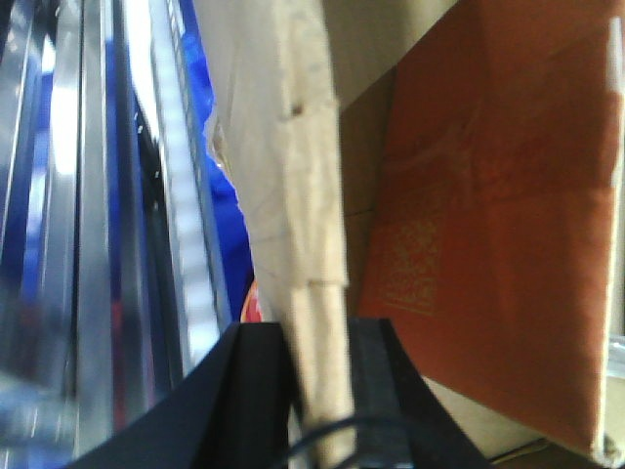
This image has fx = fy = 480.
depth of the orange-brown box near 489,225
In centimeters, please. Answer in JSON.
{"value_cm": 18.0}
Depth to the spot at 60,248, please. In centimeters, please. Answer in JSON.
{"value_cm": 39.6}
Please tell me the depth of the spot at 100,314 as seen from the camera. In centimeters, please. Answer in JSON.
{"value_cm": 37.2}
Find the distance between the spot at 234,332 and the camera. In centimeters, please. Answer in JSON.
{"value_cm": 9.8}
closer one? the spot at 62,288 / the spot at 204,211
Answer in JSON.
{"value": "spot at 62,288"}
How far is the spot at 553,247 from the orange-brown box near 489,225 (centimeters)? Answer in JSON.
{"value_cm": 3.6}
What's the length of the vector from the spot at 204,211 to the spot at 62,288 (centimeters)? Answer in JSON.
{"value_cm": 13.0}
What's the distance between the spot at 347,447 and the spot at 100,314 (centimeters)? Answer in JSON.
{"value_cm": 34.5}
